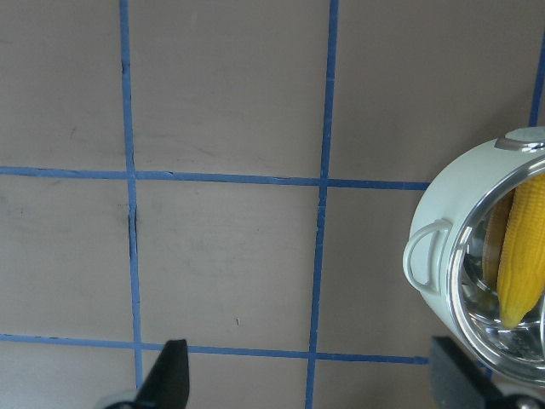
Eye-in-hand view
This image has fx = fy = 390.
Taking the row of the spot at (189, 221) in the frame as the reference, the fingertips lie below it.
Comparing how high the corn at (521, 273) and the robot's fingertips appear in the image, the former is higher.
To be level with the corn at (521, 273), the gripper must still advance 25.6 centimeters.
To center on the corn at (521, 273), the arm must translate right.
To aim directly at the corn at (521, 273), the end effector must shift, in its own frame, down.
